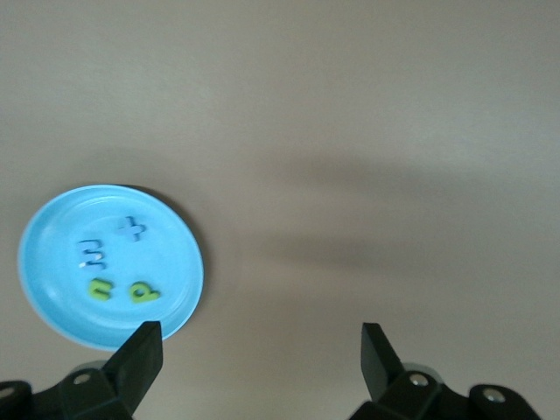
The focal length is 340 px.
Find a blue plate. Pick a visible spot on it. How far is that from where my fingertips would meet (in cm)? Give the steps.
Where the fingertips would meet: pixel (261, 342), depth ≈ 16.4 cm
Blue plate: pixel (111, 262), depth ≈ 39.6 cm
Forward = object depth - fingertip depth = 39.6 - 16.4 = 23.2 cm
Right of the fingertips ≈ -19.1 cm
Down from the fingertips ≈ -0.6 cm
Straight-line distance = sqrt(forward^2 + right^2 + down^2) = sqrt(23.2^2 + (-19.1)^2 + (-0.6)^2) = 30.1 cm
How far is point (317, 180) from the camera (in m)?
0.394
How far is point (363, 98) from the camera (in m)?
0.375
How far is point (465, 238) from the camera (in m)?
0.424
